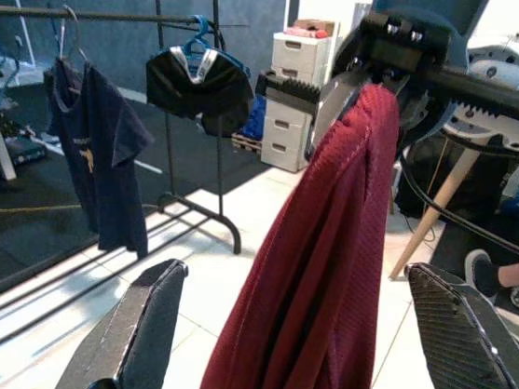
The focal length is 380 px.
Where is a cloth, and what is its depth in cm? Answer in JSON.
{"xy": [102, 134], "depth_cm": 90.7}
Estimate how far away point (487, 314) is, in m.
0.082
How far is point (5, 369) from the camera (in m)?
0.955
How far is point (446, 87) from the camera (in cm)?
16.1
